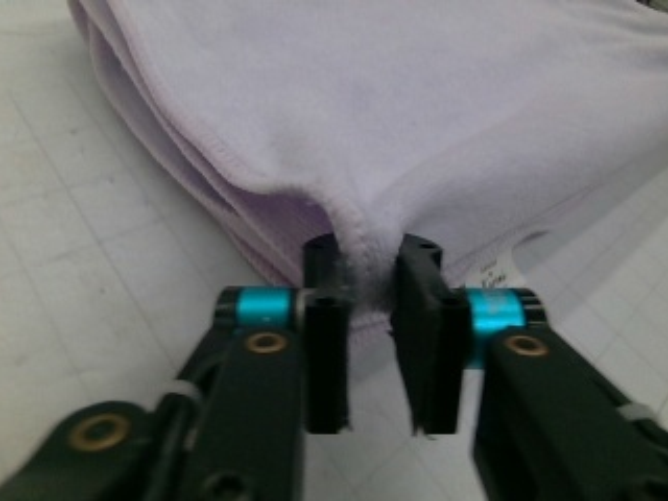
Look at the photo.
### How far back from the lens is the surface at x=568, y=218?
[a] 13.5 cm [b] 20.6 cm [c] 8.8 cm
[b]

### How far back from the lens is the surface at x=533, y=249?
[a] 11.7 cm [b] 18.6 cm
[b]

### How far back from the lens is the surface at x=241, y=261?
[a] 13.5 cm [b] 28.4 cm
[a]

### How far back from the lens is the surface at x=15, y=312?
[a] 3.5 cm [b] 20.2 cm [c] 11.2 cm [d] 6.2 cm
[c]

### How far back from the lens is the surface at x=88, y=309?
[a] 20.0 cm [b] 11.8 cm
[b]

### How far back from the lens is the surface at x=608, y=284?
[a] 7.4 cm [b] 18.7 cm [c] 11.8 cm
[b]

